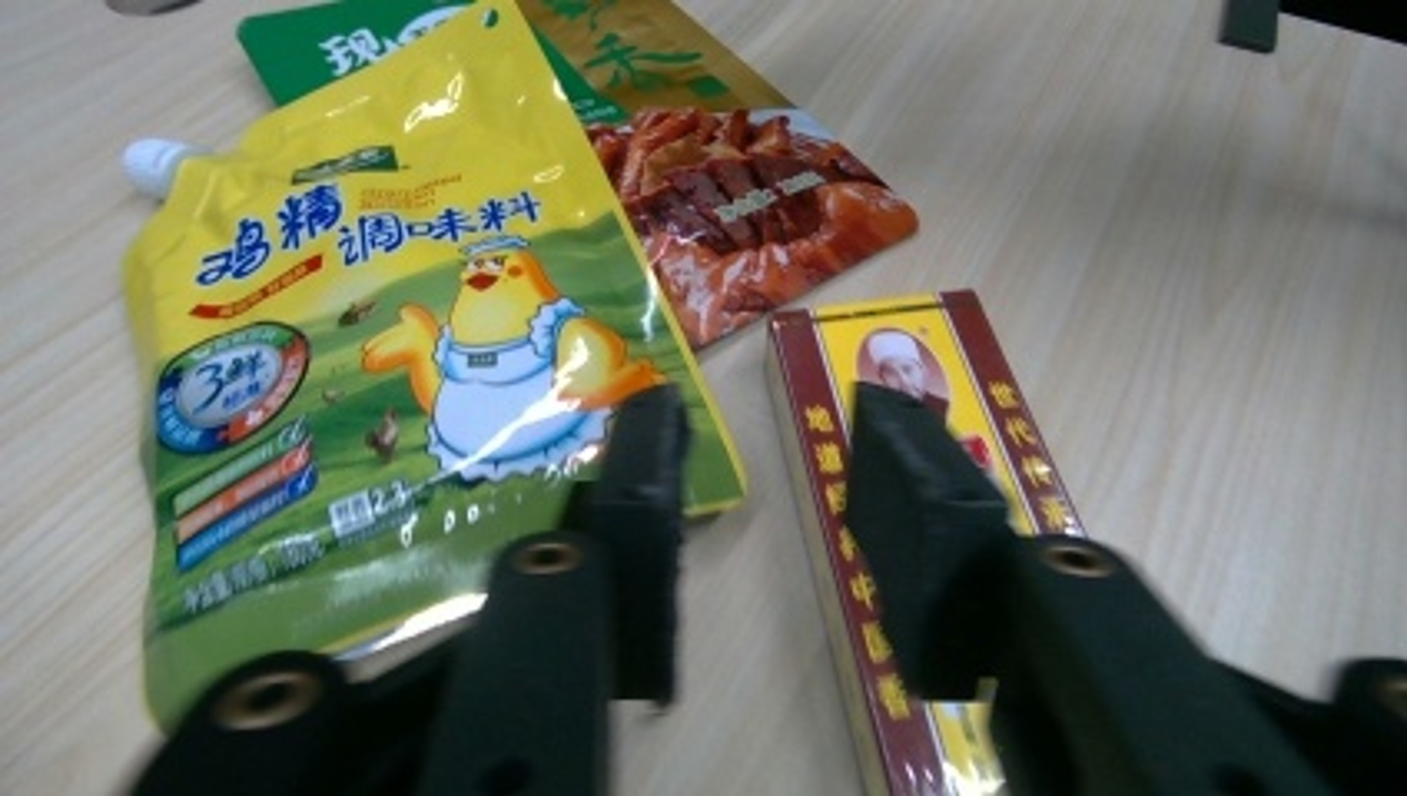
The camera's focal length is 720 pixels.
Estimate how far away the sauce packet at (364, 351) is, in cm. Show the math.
Actual size ≈ 13.7 cm
Edges: (146, 440), (635, 242)
Size in pixels = √((635 - 146)² + (440 - 242)²) = 528 px
Distance = focal length · actual size / size in pixels = 720 · 13.7 / 528 = 18.7 cm
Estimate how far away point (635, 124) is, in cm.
25.6
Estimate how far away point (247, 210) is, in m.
0.22
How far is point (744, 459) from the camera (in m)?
0.20
